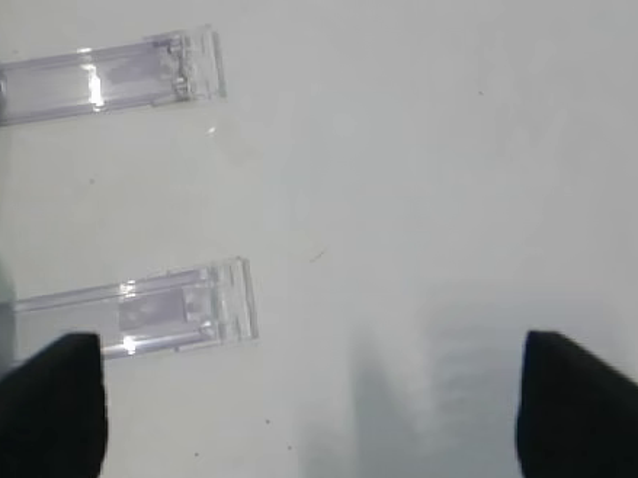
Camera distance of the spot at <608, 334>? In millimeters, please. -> 325 mm
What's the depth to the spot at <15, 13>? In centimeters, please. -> 37.6 cm
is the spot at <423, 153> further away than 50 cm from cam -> No
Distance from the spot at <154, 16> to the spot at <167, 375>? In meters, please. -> 0.188 m
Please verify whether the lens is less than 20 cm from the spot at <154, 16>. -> No
